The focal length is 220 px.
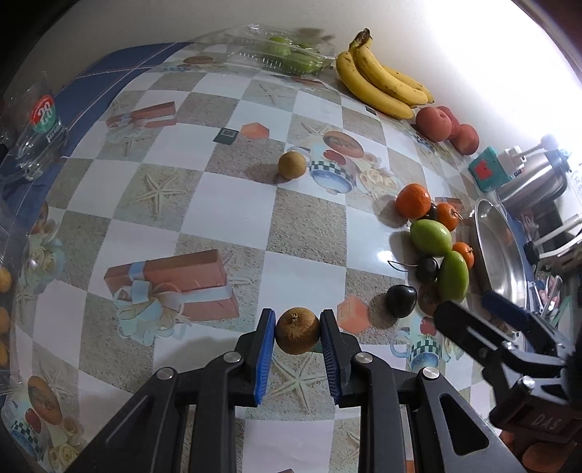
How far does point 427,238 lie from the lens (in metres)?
0.194

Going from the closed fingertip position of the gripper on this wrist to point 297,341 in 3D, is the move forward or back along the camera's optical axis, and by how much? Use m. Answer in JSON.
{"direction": "back", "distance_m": 0.024}

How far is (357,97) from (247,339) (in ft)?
1.333

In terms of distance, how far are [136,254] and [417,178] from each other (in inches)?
13.13

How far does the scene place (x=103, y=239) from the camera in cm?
13.0

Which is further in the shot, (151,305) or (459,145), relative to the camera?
(459,145)

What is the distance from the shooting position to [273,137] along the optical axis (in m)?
0.214

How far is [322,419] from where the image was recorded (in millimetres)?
135

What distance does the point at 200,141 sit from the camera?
186mm

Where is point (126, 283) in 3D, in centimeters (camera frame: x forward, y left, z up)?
(12.7, 12.2, -2.0)

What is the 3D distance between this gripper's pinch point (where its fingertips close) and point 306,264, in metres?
0.053

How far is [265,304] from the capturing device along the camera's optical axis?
0.155m

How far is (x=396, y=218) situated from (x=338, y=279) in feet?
0.351

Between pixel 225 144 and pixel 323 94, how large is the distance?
192 mm

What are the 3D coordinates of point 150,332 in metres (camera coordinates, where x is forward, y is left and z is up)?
(0.123, 0.099, -0.052)

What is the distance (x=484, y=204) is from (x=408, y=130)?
19.1cm

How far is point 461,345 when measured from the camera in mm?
86

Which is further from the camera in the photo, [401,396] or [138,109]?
[138,109]

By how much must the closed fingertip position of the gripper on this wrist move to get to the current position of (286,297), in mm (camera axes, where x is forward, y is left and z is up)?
(31, 6, 5)

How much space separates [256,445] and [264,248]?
15.0 centimetres

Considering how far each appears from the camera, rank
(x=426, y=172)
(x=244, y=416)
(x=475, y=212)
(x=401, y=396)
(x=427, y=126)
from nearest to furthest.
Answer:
(x=401, y=396)
(x=244, y=416)
(x=475, y=212)
(x=426, y=172)
(x=427, y=126)

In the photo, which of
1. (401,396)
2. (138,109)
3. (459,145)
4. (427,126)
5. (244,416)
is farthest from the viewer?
(459,145)

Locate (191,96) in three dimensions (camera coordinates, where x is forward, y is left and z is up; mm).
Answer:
(202, 127, 197)

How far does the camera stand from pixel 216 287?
14.9 centimetres

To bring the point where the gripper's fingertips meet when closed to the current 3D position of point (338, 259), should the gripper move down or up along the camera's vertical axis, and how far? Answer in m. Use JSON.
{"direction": "up", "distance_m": 0.032}

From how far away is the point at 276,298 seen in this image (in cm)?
15.9

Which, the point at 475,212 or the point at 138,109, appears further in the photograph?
the point at 475,212
